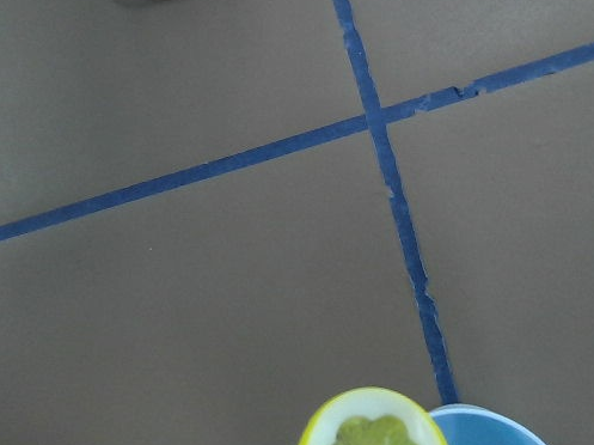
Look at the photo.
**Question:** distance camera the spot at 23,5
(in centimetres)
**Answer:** ~39.9 cm

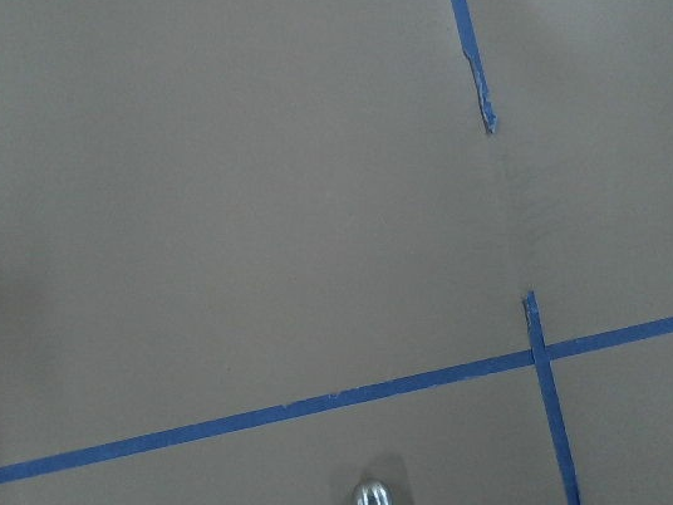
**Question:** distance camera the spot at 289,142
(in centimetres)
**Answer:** ~38.0 cm

